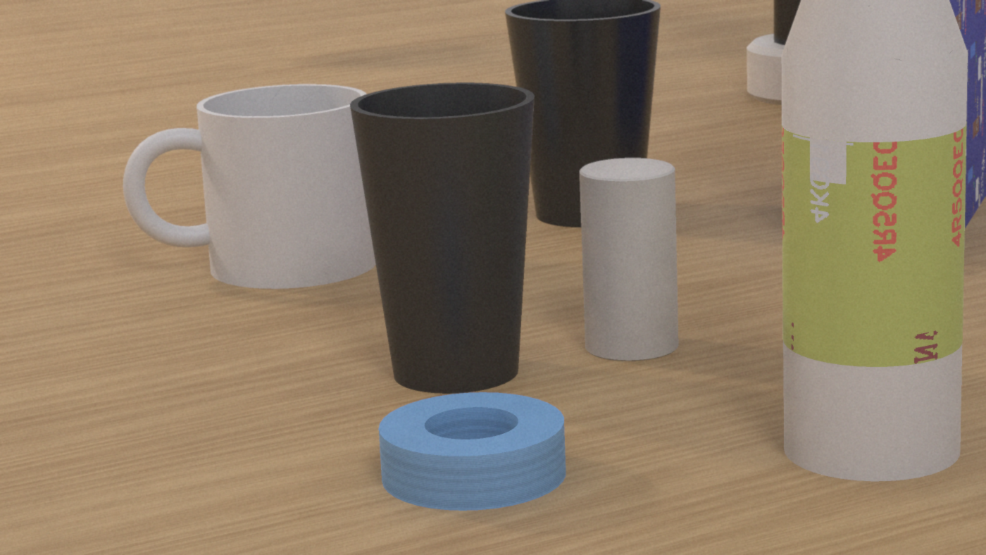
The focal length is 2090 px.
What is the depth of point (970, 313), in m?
0.87
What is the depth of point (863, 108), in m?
0.66
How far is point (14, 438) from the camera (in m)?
0.77
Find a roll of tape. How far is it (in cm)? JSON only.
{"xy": [480, 466], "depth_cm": 68.2}
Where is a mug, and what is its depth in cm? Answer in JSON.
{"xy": [269, 186], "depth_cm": 93.7}
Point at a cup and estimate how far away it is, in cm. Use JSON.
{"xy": [448, 227], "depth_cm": 77.5}
